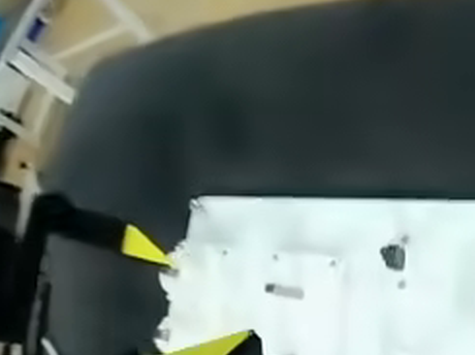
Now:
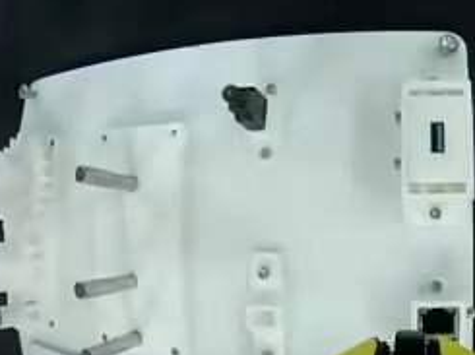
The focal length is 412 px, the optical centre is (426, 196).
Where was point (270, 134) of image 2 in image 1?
[405, 273]
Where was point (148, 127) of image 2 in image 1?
[312, 255]
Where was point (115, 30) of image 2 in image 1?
[274, 172]
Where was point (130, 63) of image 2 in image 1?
[292, 203]
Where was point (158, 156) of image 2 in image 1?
[320, 278]
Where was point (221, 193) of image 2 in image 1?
[368, 308]
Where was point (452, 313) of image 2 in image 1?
out of view
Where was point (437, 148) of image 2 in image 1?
out of view
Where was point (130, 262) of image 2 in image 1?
[292, 348]
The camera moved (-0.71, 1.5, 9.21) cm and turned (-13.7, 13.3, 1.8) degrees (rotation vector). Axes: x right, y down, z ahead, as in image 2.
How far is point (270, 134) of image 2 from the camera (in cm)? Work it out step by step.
Same point in image 1: (405, 273)
Lens distortion: too large to triangulate
Depth by eye ~ 17.6 cm
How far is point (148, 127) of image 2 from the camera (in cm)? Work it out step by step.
Same point in image 1: (312, 255)
Lens distortion: too large to triangulate
Depth by eye ~ 17.2 cm
